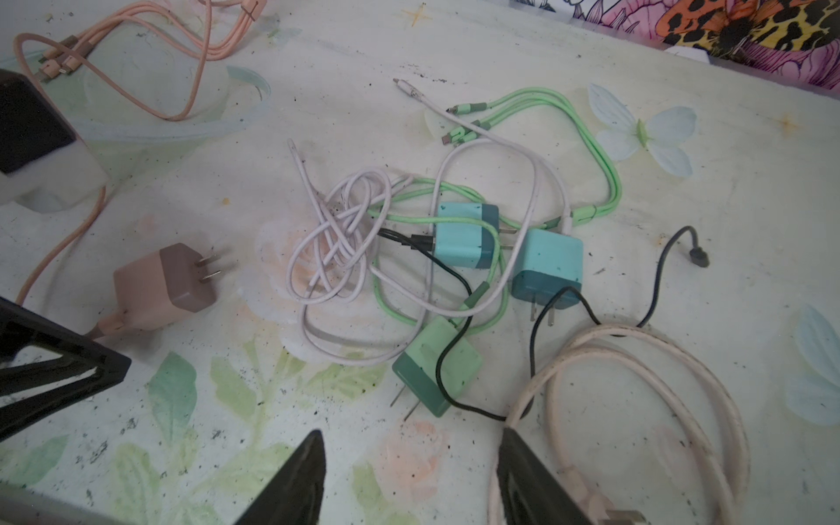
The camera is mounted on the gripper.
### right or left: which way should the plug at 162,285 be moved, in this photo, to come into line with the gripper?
right

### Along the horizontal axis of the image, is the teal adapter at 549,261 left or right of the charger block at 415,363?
right

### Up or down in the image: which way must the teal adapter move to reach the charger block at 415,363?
down

